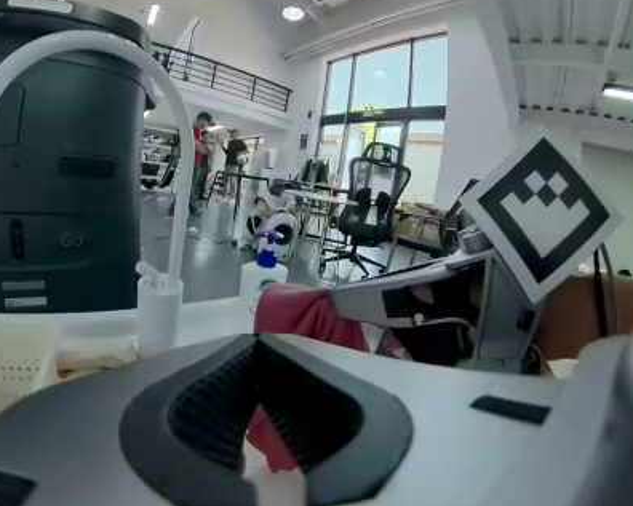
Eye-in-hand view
In this photo, does pixel (438, 66) lie less than 1.7 m from the point the shot was taken from? (yes/no) No.
What's the camera's distance to pixel (184, 147) (m)? 0.20 m.
is pixel (191, 77) behind pixel (366, 51) depth-wise
(yes/no) No.
Estimate the distance between the camera and pixel (363, 213). I need it in m. 1.99 m.
pixel (298, 50) vs pixel (464, 267), which is further away Pixel (298, 50).
Work out how far pixel (363, 213) is from pixel (464, 267). I need it in m. 1.91 m.
